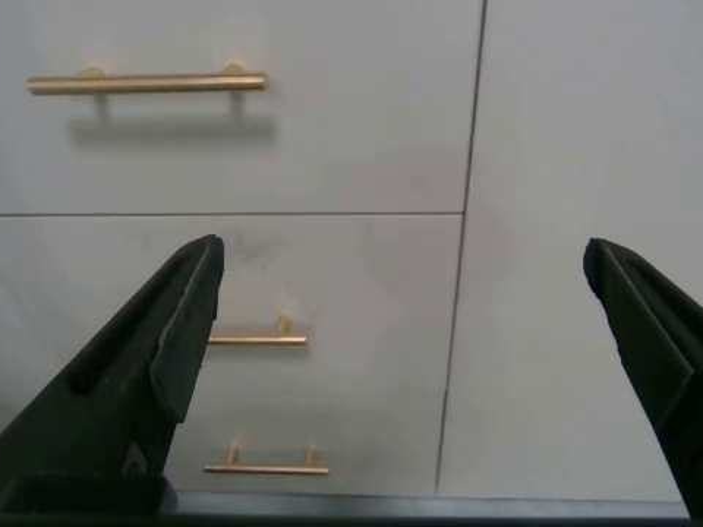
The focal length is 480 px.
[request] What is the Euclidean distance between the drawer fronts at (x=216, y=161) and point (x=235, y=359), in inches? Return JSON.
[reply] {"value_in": 8.9}
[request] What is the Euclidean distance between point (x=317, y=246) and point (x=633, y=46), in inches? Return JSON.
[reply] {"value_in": 10.2}
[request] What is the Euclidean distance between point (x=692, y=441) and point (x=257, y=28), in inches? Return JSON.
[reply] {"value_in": 11.5}
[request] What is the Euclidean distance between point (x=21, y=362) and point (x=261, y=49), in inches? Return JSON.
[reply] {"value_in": 17.3}
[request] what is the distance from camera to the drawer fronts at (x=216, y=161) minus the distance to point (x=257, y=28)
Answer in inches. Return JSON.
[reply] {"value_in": 2.4}
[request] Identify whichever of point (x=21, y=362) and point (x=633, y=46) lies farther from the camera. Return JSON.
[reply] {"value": "point (x=21, y=362)"}
